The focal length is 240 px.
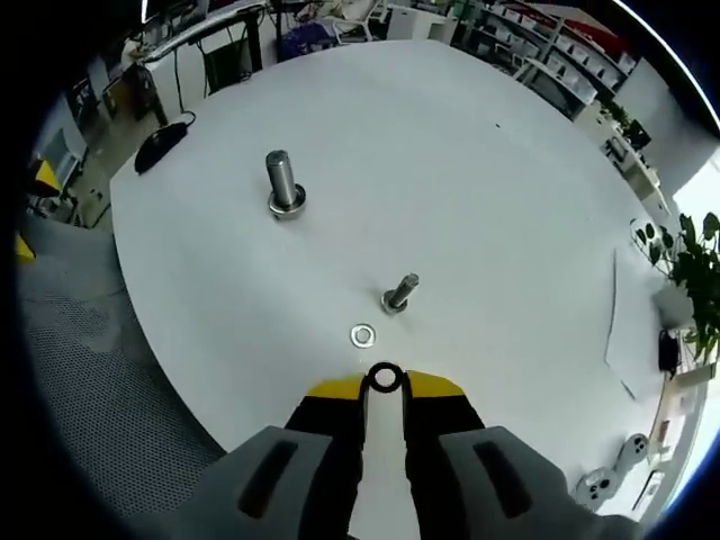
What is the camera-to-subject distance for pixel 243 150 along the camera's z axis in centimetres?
24.3

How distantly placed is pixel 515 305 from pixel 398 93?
38.1cm

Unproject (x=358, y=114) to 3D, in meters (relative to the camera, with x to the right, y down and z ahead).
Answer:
(-0.023, -0.225, 0.291)

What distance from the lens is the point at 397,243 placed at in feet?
0.710

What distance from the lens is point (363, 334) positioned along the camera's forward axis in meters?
0.182

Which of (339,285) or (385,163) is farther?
(385,163)

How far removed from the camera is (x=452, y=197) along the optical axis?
0.815 ft

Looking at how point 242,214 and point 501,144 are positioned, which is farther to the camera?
point 501,144

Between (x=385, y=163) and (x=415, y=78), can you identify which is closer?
(x=385, y=163)

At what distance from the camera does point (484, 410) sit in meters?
0.168

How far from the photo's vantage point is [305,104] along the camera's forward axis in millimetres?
292

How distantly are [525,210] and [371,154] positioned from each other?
0.212m

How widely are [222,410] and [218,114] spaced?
0.428 meters

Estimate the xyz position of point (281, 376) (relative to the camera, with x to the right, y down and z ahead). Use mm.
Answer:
(-72, 83, 161)

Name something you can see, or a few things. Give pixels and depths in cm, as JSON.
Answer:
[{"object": "washer", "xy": [385, 378], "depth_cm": 16.9}, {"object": "larger stud", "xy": [282, 183], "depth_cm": 17.4}, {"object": "white counter", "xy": [507, 203], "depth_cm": 26.2}, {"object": "small threaded stud", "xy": [401, 293], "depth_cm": 15.7}]

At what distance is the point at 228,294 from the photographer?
0.586 ft

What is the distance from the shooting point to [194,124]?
26.4 cm

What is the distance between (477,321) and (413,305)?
0.207 feet
